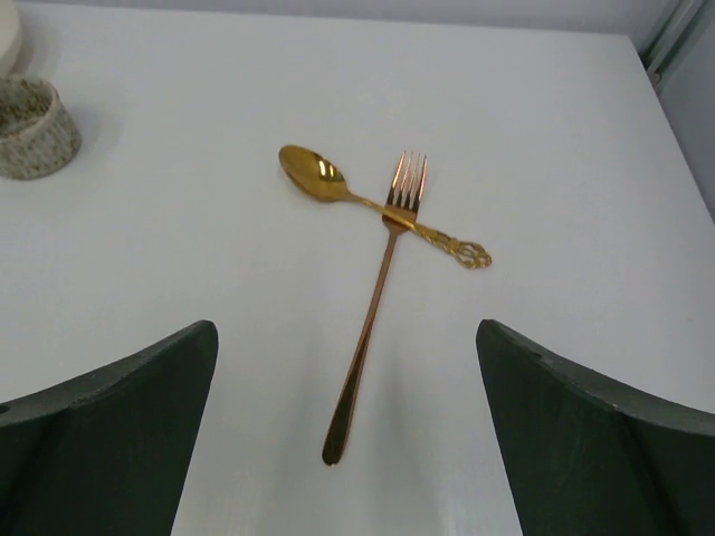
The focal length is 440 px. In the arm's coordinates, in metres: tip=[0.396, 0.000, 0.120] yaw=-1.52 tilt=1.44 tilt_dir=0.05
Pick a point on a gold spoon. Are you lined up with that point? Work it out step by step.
Gold spoon: at (308, 170)
Where the gripper would land if it went straight down: (344, 415)
Gap right in the image ≈ -0.028 m
Gap up in the image ≈ 0.160 m
Image right, in the arm's axes = (cos(yaw), sin(yaw)) = (cos(-1.52), sin(-1.52)) = (0.051, -0.999)
Image up, in the arm's axes = (-sin(yaw), cos(yaw)) = (0.999, 0.051)
Move = gap right × image right + gap up × image up = -0.028 × (0.051, -0.999) + 0.160 × (0.999, 0.051) = (0.158, 0.036) m
Target = tip + move = (0.396, 0.000) + (0.158, 0.036) = (0.554, 0.036) m
Length of the move = √(0.158² + 0.036²) = 0.162 m
Lined up (within 0.02 m)? 0.162 ≥ 0.02, so no
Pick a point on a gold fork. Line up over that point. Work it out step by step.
Gold fork: at (408, 184)
Where the gripper would land if it went straight down: (344, 415)
Gap right in the image ≈ 0.043 m
Gap up in the image ≈ 0.162 m
Image right, in the arm's axes = (cos(yaw), sin(yaw)) = (cos(-1.52), sin(-1.52)) = (0.051, -0.999)
Image up, in the arm's axes = (-sin(yaw), cos(yaw)) = (0.999, 0.051)
Move = gap right × image right + gap up × image up = 0.043 × (0.051, -0.999) + 0.162 × (0.999, 0.051) = (0.164, -0.035) m
Target = tip + move = (0.396, 0.000) + (0.164, -0.035) = (0.560, -0.035) m
Length of the move = √(0.164² + (-0.035)²) = 0.168 m
Lined up already (within 0.02 m)? 0.168 ≥ 0.02, so no
